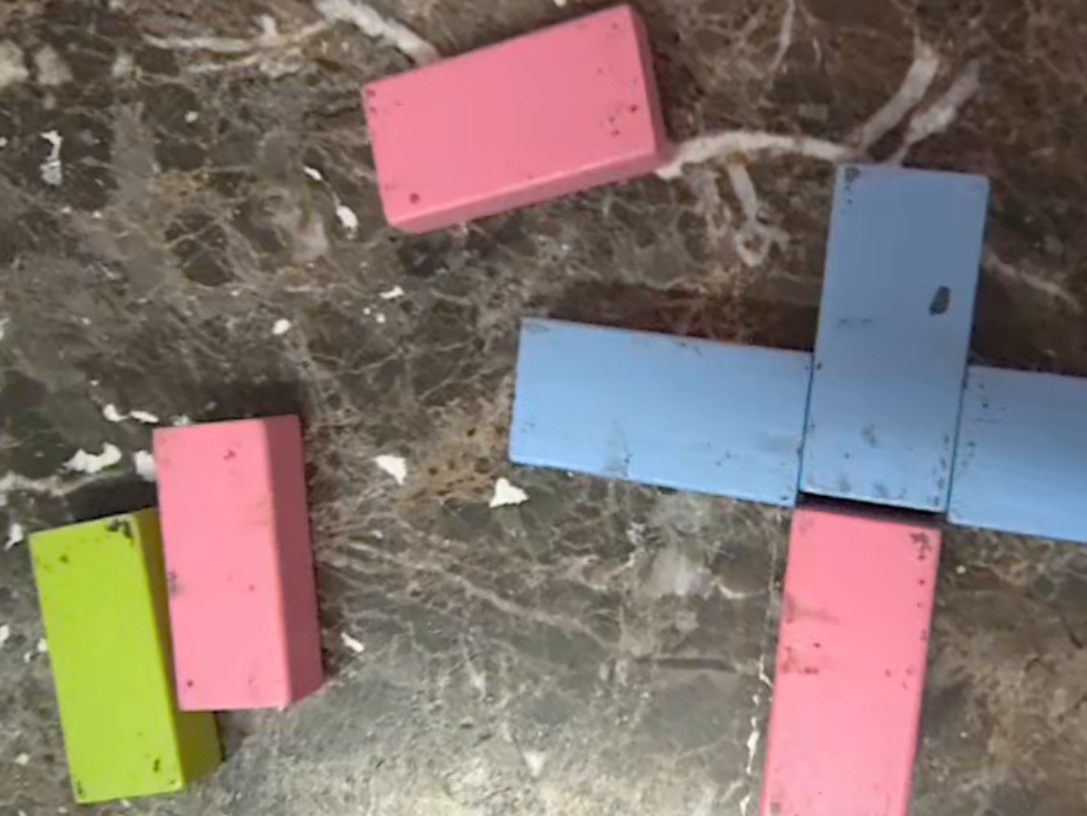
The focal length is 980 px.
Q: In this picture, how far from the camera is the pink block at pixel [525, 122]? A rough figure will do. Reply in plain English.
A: In this image, the depth of the pink block at pixel [525, 122] is roughly 20 cm.
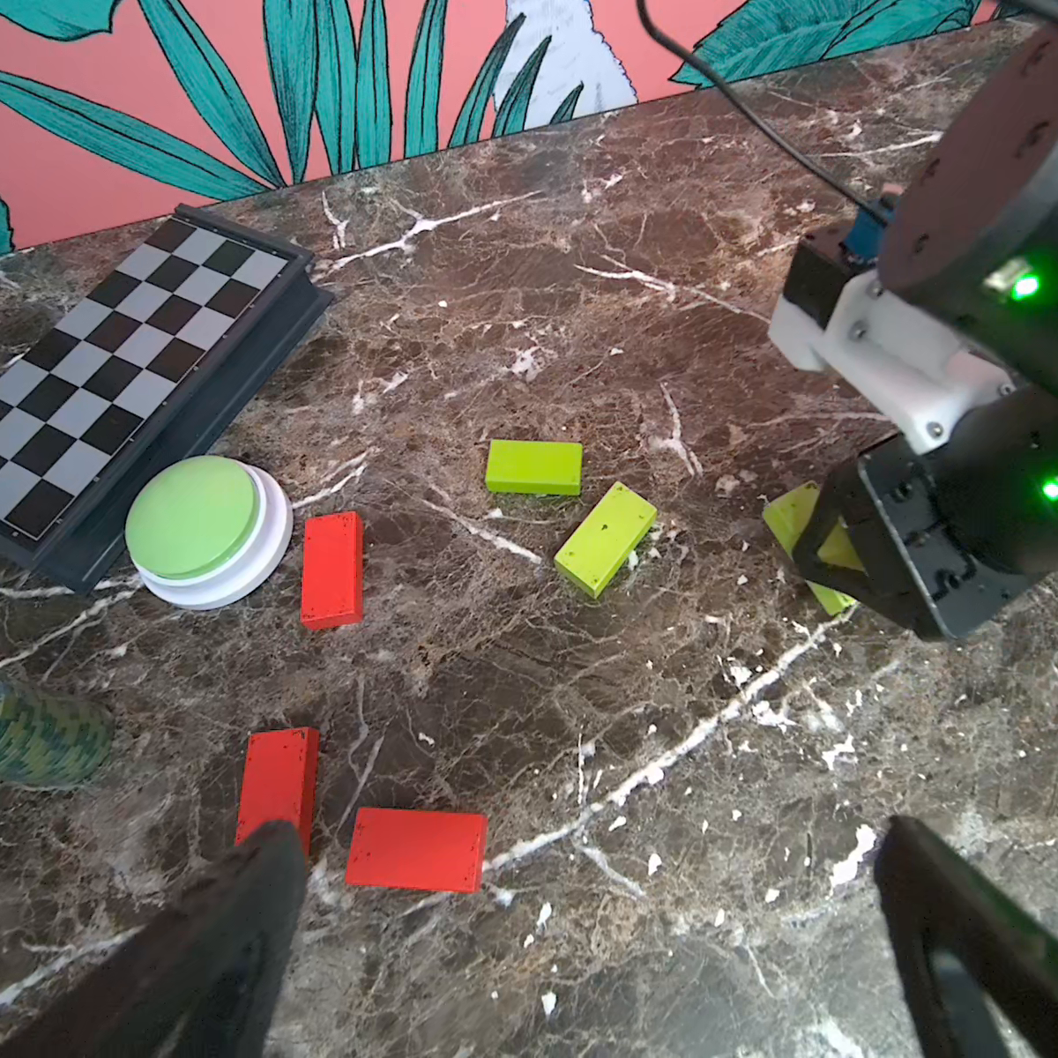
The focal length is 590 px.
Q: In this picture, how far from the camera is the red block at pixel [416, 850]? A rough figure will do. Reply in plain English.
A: In this image, the depth of the red block at pixel [416, 850] is roughly 27 cm.
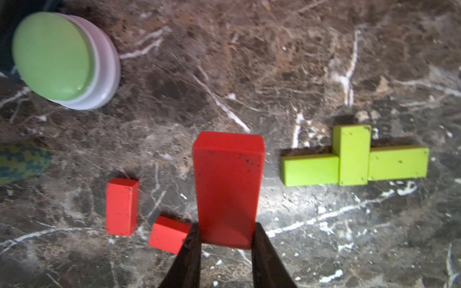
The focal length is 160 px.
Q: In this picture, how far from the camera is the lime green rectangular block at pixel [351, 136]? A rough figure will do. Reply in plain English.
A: In this image, the depth of the lime green rectangular block at pixel [351, 136] is roughly 17 cm.
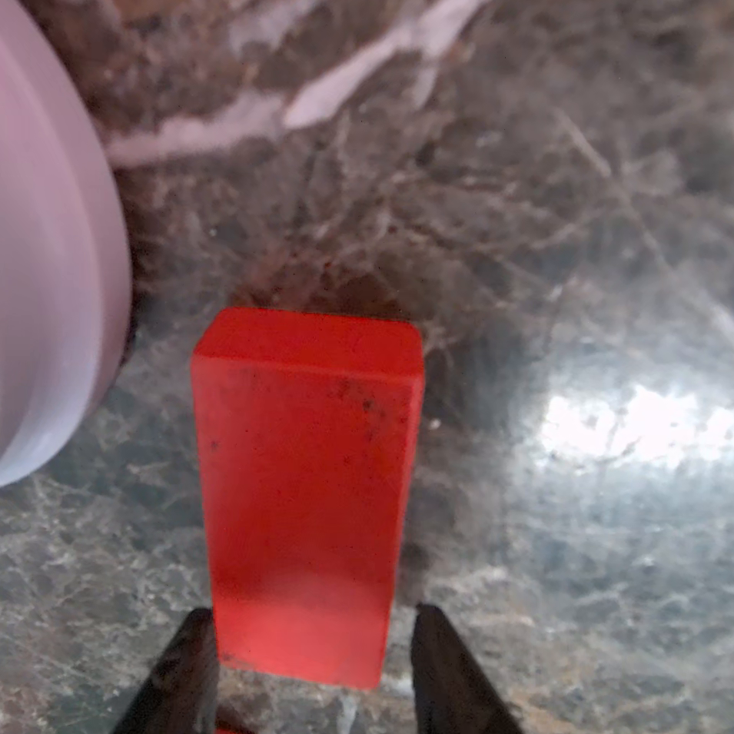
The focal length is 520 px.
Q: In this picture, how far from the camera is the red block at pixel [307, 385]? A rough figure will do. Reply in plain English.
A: In this image, the depth of the red block at pixel [307, 385] is roughly 6 cm.
